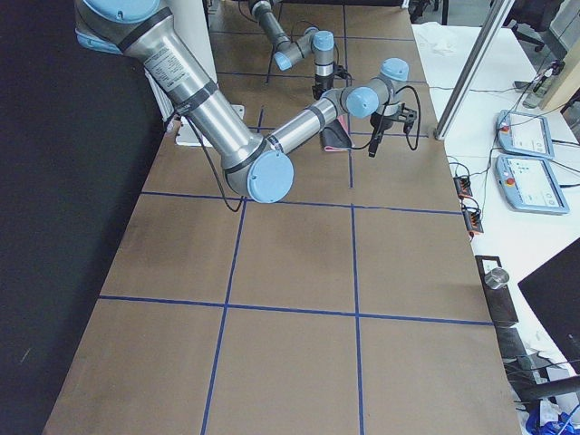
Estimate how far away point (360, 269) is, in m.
1.091
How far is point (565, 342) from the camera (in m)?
0.890
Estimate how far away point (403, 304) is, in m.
1.029
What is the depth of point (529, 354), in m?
1.024
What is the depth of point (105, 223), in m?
1.226
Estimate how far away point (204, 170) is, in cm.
133.4
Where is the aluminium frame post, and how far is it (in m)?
(497, 17), 1.019 m
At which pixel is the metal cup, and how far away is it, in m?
(494, 279), 1.079 m
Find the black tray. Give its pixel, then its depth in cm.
(499, 301), 106.9 cm
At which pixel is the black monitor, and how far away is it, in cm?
(552, 291), 88.2 cm
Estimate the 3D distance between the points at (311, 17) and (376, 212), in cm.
147.3
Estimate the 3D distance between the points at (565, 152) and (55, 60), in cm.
200.0
